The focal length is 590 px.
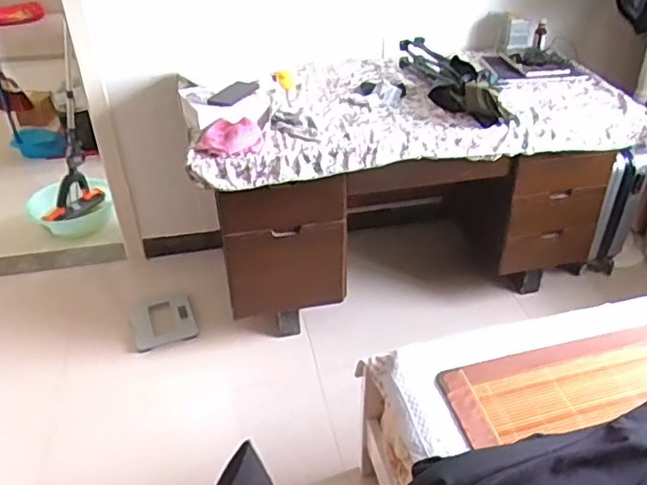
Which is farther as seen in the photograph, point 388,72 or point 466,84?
point 388,72

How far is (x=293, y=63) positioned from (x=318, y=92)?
0.991 ft

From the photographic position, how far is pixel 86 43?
2.026 meters

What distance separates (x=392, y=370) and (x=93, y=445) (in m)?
1.304

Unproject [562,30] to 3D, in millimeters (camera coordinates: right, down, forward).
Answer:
(996, -882, 2384)

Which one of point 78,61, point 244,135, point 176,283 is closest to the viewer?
point 244,135

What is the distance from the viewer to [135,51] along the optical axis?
204.3 cm

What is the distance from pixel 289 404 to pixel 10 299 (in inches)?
50.69

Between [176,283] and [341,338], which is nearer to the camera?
[341,338]

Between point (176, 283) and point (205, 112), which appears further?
point (176, 283)

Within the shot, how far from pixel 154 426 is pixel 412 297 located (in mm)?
1098

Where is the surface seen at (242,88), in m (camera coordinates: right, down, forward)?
(-0.232, -0.444, 1.714)

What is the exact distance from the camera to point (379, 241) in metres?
2.330

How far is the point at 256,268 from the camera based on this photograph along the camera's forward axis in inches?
71.44

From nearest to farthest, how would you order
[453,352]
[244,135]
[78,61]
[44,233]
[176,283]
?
[453,352]
[244,135]
[78,61]
[176,283]
[44,233]

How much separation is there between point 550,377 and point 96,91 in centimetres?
174.1

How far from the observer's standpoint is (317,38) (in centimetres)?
216.1

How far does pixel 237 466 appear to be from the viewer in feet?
1.177

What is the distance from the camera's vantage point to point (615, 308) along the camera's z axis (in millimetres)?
1438

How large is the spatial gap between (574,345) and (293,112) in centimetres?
98.5

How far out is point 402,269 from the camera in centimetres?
236.3

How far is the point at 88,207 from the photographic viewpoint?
8.783ft

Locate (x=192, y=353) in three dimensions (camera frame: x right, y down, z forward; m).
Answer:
(-0.476, 0.407, 2.191)
